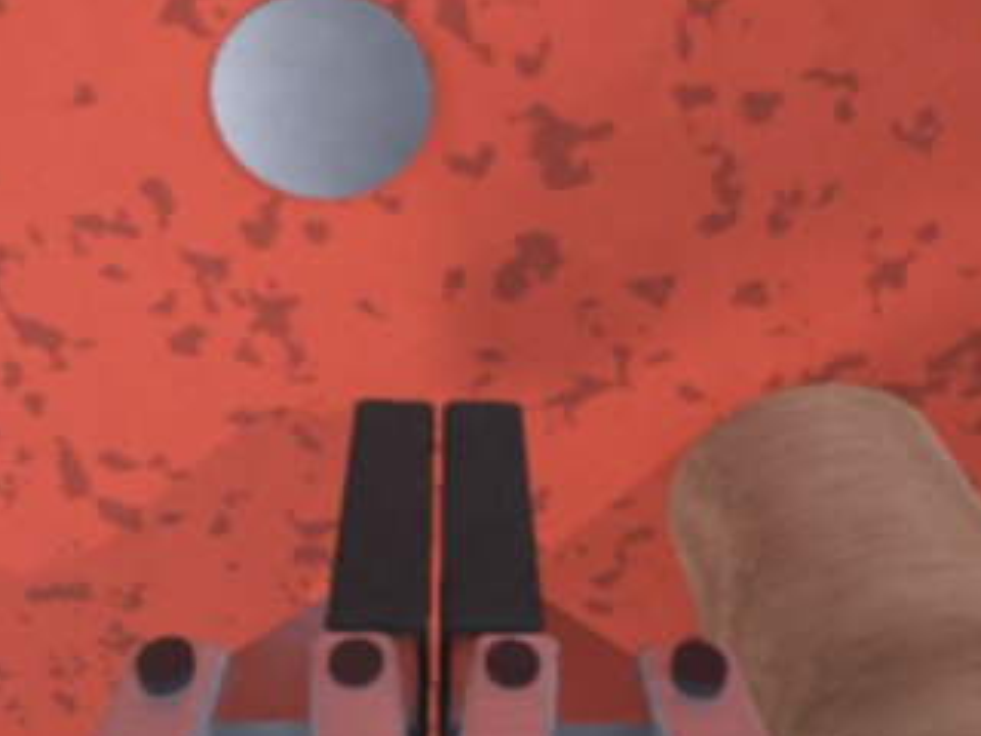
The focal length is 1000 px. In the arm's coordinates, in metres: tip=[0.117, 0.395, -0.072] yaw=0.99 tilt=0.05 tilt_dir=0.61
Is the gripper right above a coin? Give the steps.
Coin: pixel (323, 93)
Where the gripper would land: (432, 376)
Offset right in the picture ≈ -0.012 m
Offset up in the picture ≈ 0.041 m
Picture right, in the arm's axes = (cos(yaw), sin(yaw)) = (cos(0.99), sin(0.99)) = (0.549, 0.836)
Picture up, in the arm's axes = (-sin(yaw), cos(yaw)) = (-0.836, 0.549)
Move = offset right × picture right + offset up × picture up = -0.012 × (0.549, 0.836) + 0.041 × (-0.836, 0.549) = (-0.041, 0.012) m
Goal = tip + move = (0.117, 0.395) + (-0.041, 0.012) = (0.076, 0.407) m
Length of the move = √((-0.041)² + 0.012²) = 0.043 m
Lined up (within 0.02 m)? 0.043 ≥ 0.02, so no
